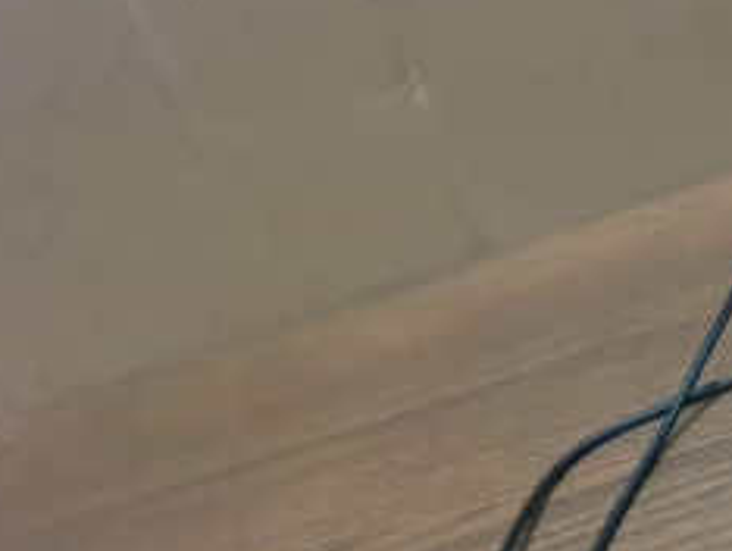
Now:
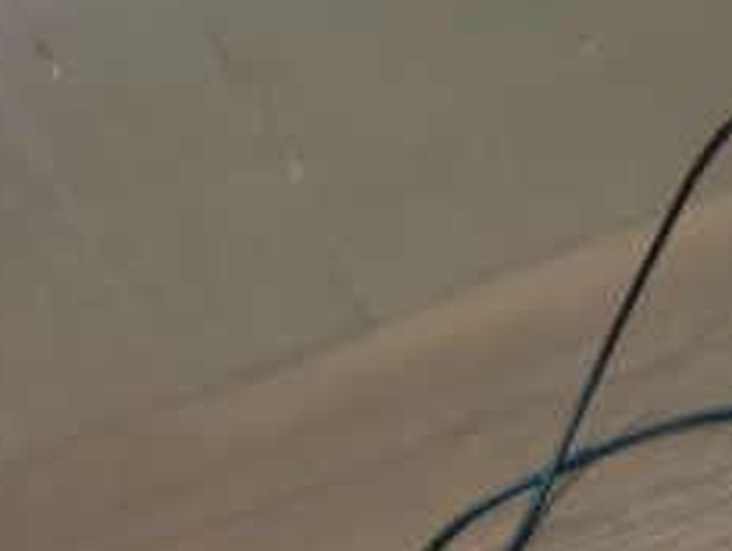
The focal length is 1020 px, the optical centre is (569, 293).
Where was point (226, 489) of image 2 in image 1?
[347, 406]
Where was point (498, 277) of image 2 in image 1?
[619, 209]
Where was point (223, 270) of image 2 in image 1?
[346, 192]
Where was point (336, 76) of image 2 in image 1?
out of view
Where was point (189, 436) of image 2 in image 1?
[309, 354]
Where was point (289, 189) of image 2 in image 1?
[414, 112]
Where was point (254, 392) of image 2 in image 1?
[373, 314]
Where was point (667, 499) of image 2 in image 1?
out of view
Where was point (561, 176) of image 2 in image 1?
[688, 108]
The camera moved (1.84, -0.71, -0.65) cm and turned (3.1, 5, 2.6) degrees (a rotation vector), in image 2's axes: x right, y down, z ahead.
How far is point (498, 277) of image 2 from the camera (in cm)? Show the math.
Same point in image 1: (619, 209)
Lens distortion: small
Without the rotation = (619, 209) rotated by (-3.1, -5, -2.6) degrees = (527, 264)
Shift in x = 527 - 498 = 29 px
Pixels from centre = 527 - 569 = -42 px
Depth = (focal length * move right - pixels from centre * move ahead) / shift = (1020 * 1.84 - (-42) * (-0.65)) / 29 = (1876.8 - 27.3) / 29 = 1849.5 / 29 = 63.8 cm
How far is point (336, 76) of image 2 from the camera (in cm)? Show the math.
Same point in image 1: out of view, so can't triangulate
Depth by eye ≈ 59.5 cm
